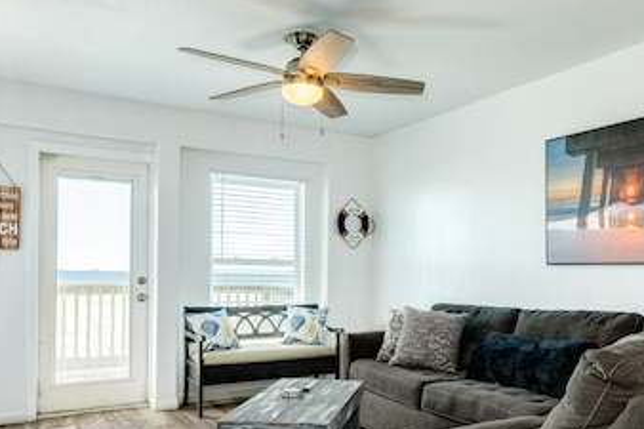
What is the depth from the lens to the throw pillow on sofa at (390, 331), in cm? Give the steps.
Edge pixels: (399, 307), (382, 362)
Real size across the view ~ 40.8 cm
Size in pixels = sqrt((399 - 382)**2 + (362 - 307)**2) = 58 px
Focal length ~ 590 px
Distance from the camera = focal length * real size / size in pixels = 590 * 40.8 / 58 = 415.0 cm
